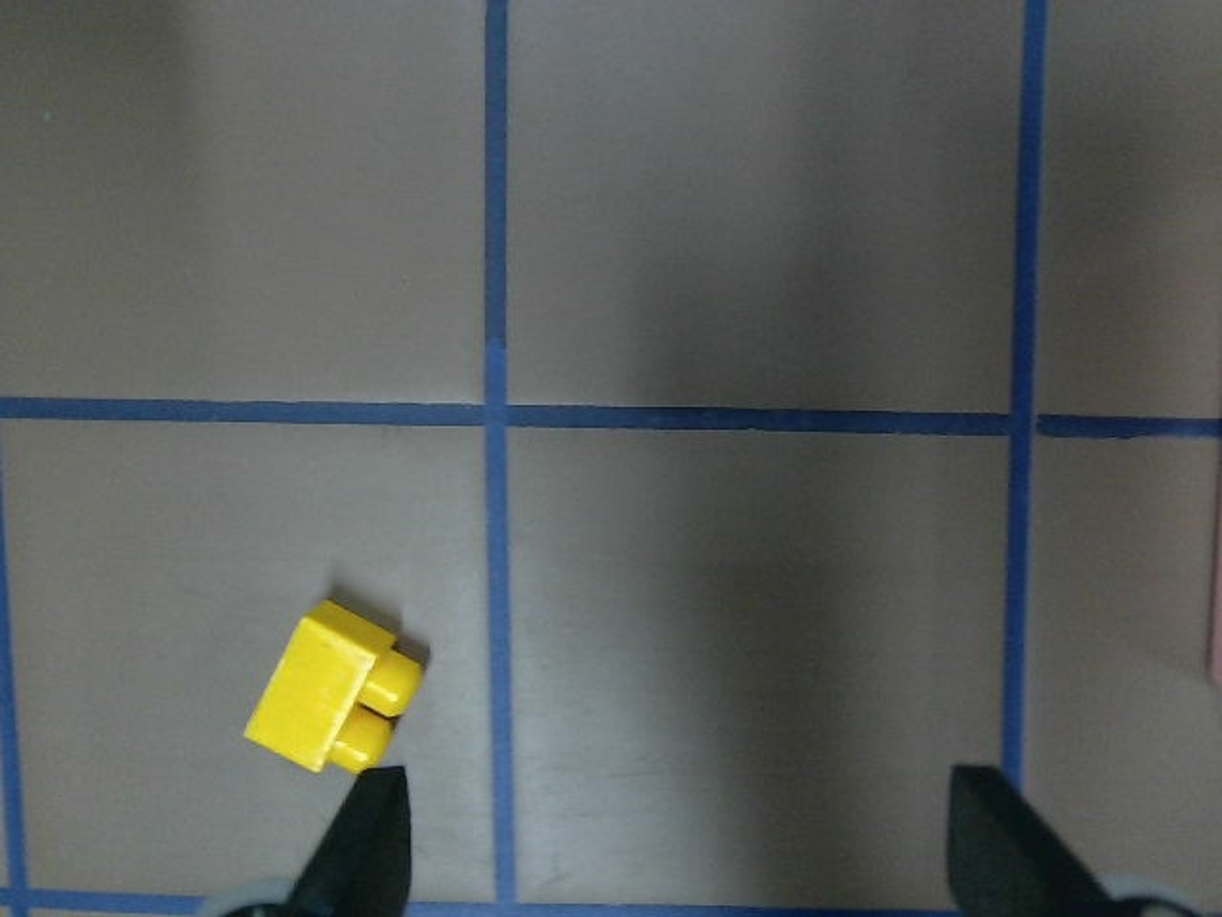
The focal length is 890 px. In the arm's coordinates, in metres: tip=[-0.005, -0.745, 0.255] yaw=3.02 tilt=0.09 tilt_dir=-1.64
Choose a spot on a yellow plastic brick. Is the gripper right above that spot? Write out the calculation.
Yellow plastic brick: at (337, 688)
Going straight down, the gripper lands at: (651, 575)
Error right in the image ≈ -0.140 m
Error up in the image ≈ -0.043 m
Image right, in the arm's axes = (cos(yaw), sin(yaw)) = (cos(3.02), sin(3.02)) = (-0.993, 0.121)
Image up, in the arm's axes = (-sin(yaw), cos(yaw)) = (-0.121, -0.993)
Move = error right · image right + error up · image up = -0.140 · (-0.993, 0.121) + (-0.043) · (-0.121, -0.993) = (0.144, 0.026) m
Target = tip + move = (-0.005, -0.745) + (0.144, 0.026) = (0.139, -0.719) m
Distance to move = √(0.144² + 0.026²) = 0.146 m
Lined up (within 0.02 m)? 0.146 ≥ 0.02, so no
